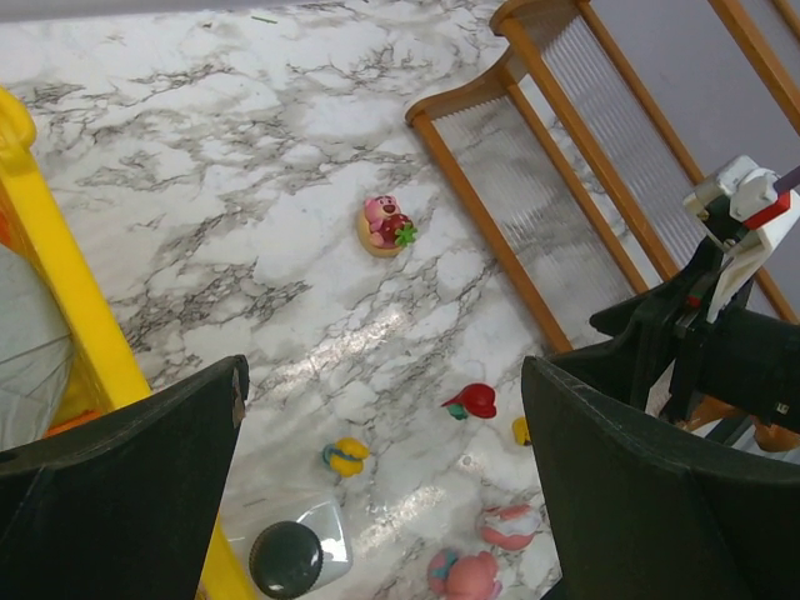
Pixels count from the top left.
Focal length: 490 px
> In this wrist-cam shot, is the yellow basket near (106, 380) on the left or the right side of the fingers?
left
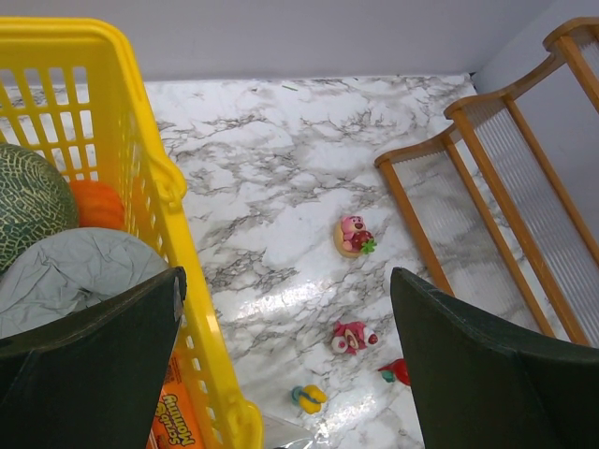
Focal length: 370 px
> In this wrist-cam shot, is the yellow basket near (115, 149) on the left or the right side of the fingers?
left
